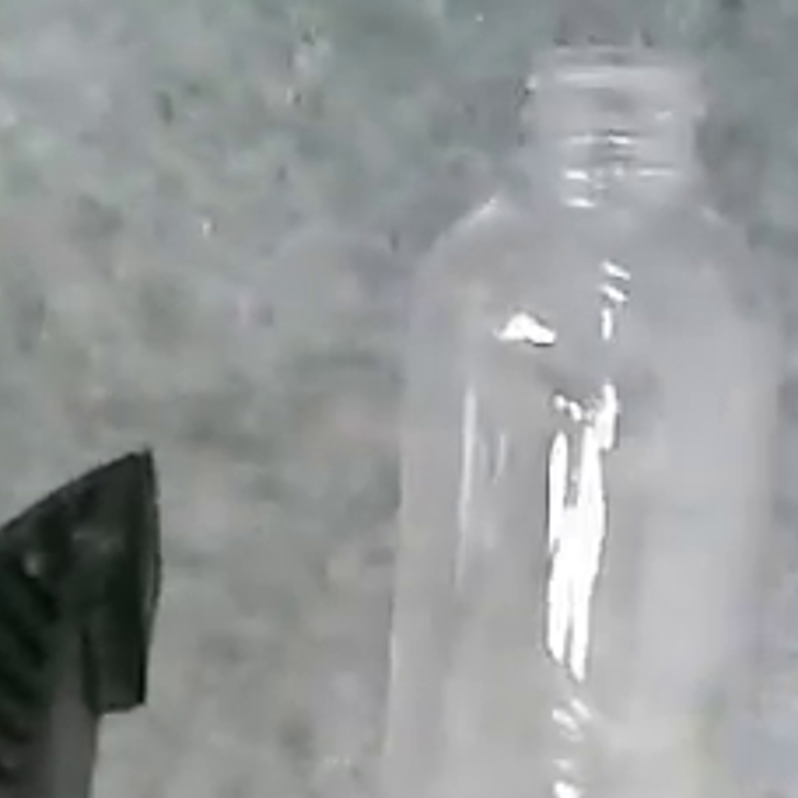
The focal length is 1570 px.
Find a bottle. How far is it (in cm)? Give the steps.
Position in the image: (589, 344)
Edges: (402, 529), (761, 556)
Size in the image = sqrt((761 - 402)^2 + (556 - 529)^2) = 360 px
Actual size ≈ 4.9 cm
Distance from the camera = focal length * actual size / size in the image = 1570 * 4.9 / 360 = 21.4 cm
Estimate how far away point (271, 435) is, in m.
0.197
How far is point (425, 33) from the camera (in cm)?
18.6
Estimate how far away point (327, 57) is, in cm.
18.5
